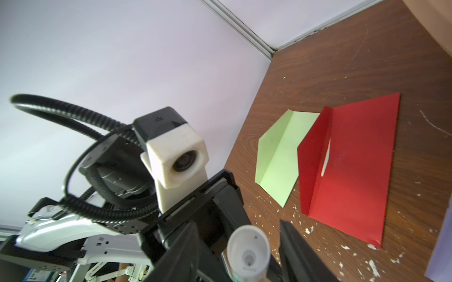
Input: Exchanging the green envelope at (276, 163) with the red envelope at (344, 197), does the red envelope at (344, 197) travel toward the image's left or right side?
Output: Left.
Input: If the arm picks up objects in order from the left of the image to the right, which does it grab first, the green envelope at (276, 163) or the red envelope at (344, 197)?
Output: The green envelope.
Input: Moving at the same steady speed straight from the camera, which could the gripper reach first, the green envelope at (276, 163) or the red envelope at (344, 197)?
Output: The red envelope.
Input: For the red envelope at (344, 197) and the green envelope at (276, 163) to be equally far from the camera by moving only the red envelope at (344, 197), should the red envelope at (344, 197) go toward the camera or away from the camera?
Output: Away from the camera.
